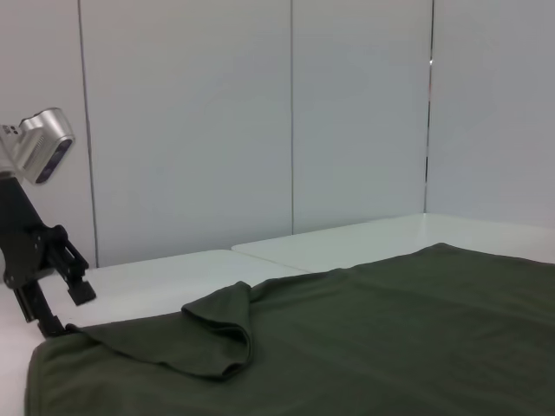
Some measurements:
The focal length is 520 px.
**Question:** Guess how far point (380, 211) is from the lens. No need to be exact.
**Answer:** Somewhere near 49 in.

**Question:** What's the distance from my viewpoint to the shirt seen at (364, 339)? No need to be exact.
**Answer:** 20 in or so.

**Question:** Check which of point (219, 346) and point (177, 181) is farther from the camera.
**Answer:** Looks like point (177, 181).

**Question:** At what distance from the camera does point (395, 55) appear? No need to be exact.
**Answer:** Its depth is about 48 in.

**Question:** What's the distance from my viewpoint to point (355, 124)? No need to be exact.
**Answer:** 46 in or so.

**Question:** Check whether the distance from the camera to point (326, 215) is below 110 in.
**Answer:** Yes

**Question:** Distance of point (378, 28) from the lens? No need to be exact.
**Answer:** It's roughly 46 in from the lens.

